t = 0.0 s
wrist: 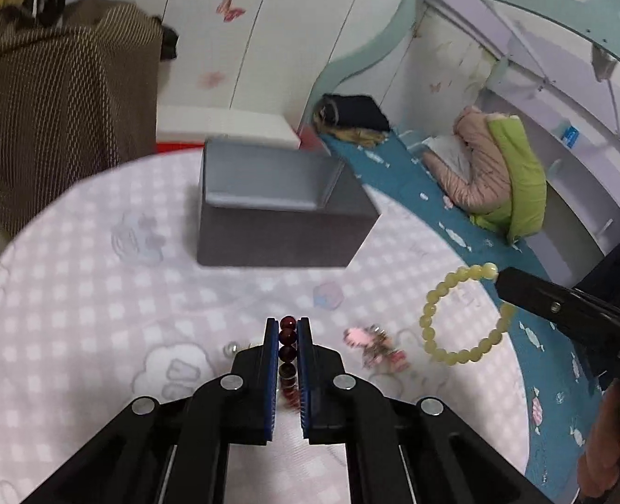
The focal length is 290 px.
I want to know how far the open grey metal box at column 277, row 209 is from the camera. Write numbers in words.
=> Nineteen centimetres.
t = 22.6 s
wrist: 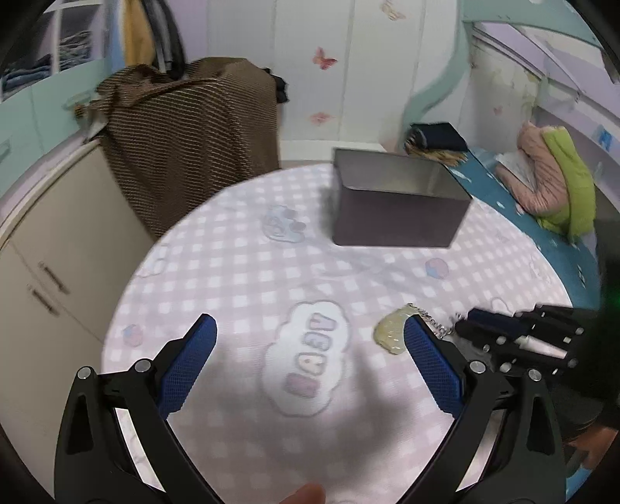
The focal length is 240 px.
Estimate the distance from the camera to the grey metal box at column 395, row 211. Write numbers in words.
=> Twenty-one centimetres.
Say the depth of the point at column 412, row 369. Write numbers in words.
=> Fifteen centimetres.
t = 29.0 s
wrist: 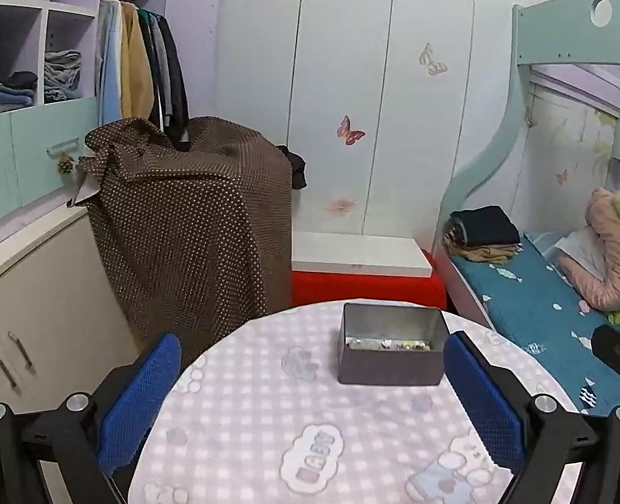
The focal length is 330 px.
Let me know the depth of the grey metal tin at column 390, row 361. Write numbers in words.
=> Thirty-eight centimetres.
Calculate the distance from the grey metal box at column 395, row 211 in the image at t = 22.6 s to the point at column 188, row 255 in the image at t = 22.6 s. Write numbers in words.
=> Twenty-one centimetres.
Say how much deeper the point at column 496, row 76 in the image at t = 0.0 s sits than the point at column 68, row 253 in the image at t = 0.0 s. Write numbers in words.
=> One hundred sixteen centimetres.
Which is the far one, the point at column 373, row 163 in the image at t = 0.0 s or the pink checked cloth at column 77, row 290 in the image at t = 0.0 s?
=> The point at column 373, row 163 in the image at t = 0.0 s.
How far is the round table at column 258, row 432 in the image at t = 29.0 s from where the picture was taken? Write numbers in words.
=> Thirty-three centimetres.
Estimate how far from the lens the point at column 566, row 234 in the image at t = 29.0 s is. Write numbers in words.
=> One hundred forty-nine centimetres.
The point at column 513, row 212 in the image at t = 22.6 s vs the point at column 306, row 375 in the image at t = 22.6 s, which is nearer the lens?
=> The point at column 306, row 375 in the image at t = 22.6 s.
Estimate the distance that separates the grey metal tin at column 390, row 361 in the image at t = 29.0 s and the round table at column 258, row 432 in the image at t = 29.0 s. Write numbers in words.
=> Eighteen centimetres.
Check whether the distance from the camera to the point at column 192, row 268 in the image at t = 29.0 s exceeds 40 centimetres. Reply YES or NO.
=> YES.
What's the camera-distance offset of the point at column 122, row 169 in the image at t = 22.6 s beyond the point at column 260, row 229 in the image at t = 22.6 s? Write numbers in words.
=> Thirty-two centimetres.
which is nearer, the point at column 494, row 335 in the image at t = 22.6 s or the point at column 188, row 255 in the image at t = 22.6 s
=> The point at column 494, row 335 in the image at t = 22.6 s.
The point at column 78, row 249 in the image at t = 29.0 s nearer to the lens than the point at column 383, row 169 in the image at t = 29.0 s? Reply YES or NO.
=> YES.
